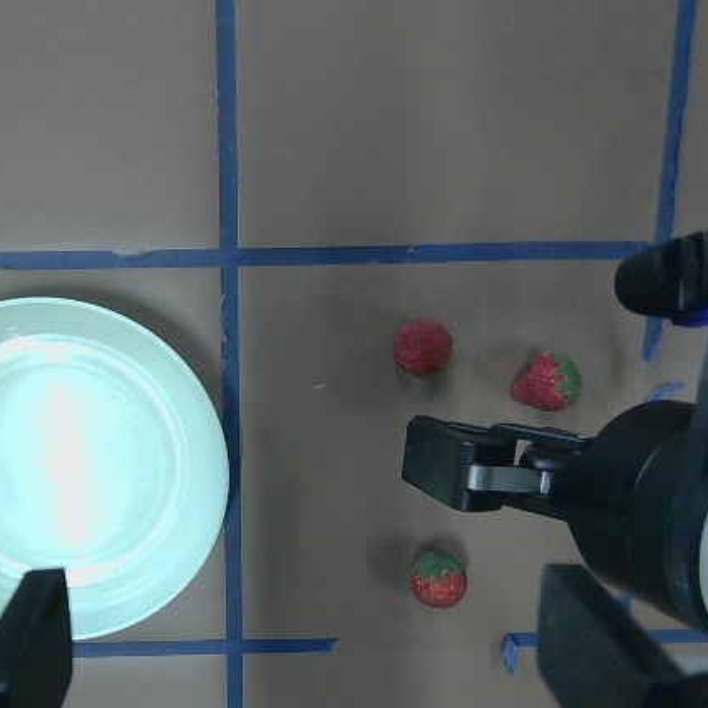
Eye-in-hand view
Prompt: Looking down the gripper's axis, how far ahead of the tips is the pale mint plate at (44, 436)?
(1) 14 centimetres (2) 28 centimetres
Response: 2

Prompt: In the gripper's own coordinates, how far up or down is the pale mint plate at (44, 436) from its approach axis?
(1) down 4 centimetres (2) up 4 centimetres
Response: 1

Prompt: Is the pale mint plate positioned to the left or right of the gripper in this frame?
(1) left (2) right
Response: 1

